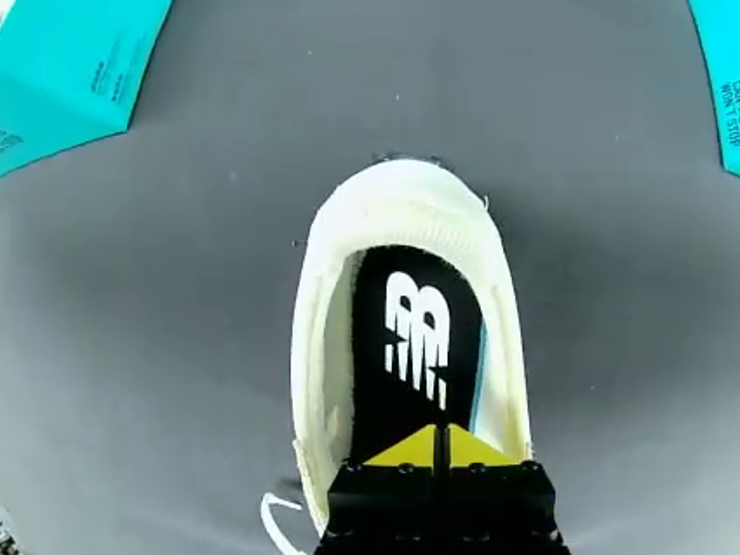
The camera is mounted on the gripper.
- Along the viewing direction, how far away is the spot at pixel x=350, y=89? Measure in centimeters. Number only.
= 18.6
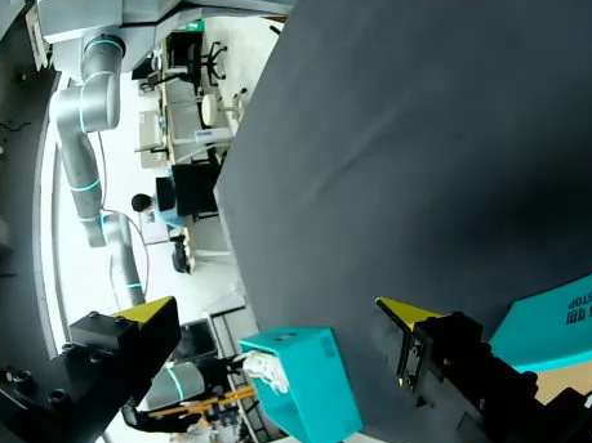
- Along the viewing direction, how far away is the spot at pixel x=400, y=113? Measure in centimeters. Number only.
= 33.7
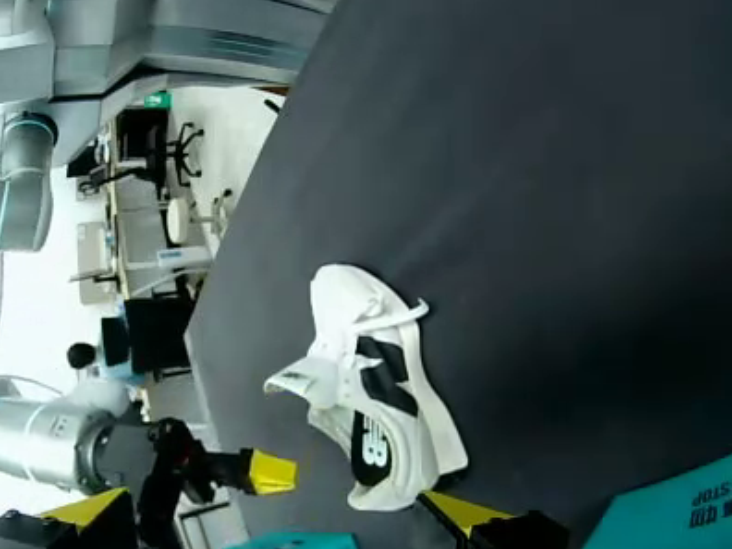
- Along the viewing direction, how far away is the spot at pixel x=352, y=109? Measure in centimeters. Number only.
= 48.2
